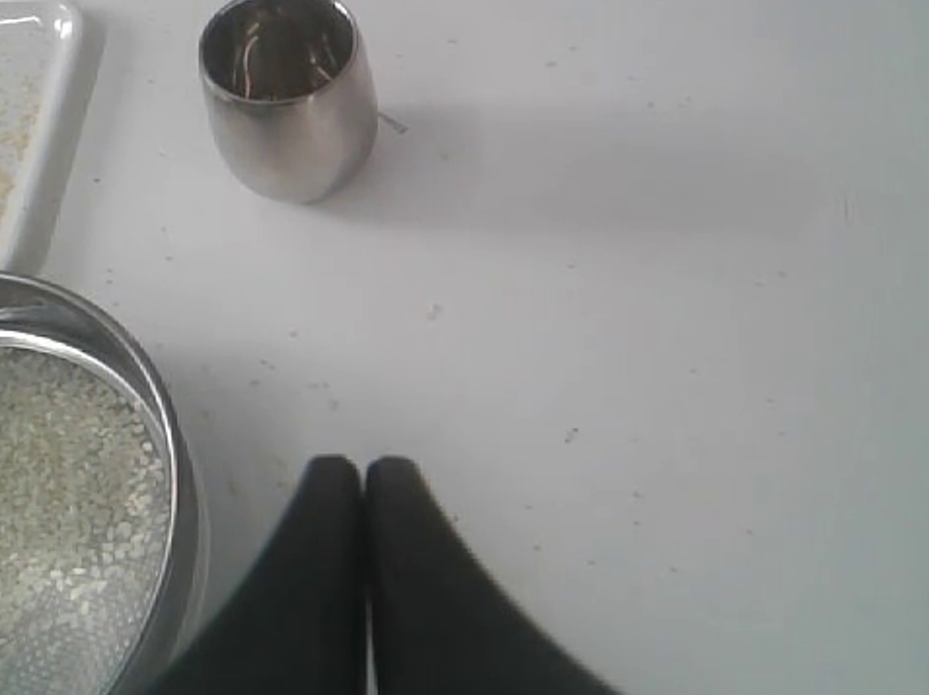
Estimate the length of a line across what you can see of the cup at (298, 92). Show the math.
Actual size ≈ 6.9 cm
Endpoints: (210, 111), (370, 78)
Apparent size = sqrt((370 - 210)^2 + (111 - 78)^2) = 163 px
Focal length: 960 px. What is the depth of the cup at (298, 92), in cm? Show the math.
Distance = focal length * actual size / apparent size = 960 * 6.9 / 163 = 40.6 cm
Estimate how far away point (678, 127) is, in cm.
45.6
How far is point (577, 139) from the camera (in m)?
0.457
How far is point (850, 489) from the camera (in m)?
0.358
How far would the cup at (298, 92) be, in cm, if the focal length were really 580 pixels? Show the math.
Distance = focal length * actual size / apparent size = 580 * 6.9 / 163 = 24.6 cm
